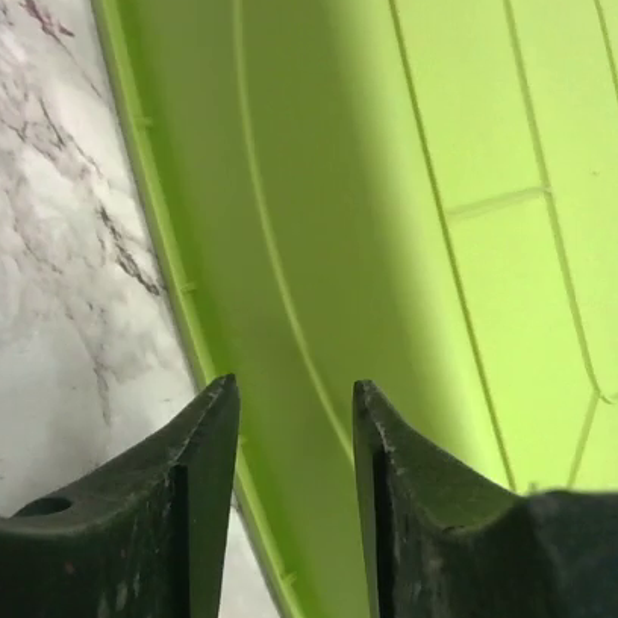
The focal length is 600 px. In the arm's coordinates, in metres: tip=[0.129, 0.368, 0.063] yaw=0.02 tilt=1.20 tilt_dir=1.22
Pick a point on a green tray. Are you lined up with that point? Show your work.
Green tray: pixel (408, 168)
Spot straight below the gripper: (190, 404)
Offset right in the image ≈ 0.014 m
Offset up in the image ≈ 0.055 m
Image right, in the arm's axes = (cos(yaw), sin(yaw)) = (cos(0.02), sin(0.02)) = (1.000, 0.020)
Image up, in the arm's axes = (-sin(yaw), cos(yaw)) = (-0.020, 1.000)
Move = offset right × image right + offset up × image up = 0.014 × (1.000, 0.020) + 0.055 × (-0.020, 1.000) = (0.013, 0.055) m
New position = tip + move = (0.129, 0.368) + (0.013, 0.055) = (0.142, 0.423) m
Length of the move = √(0.013² + 0.055²) = 0.057 m
Lined up (within 0.02 m)? 0.057 ≥ 0.02, so no
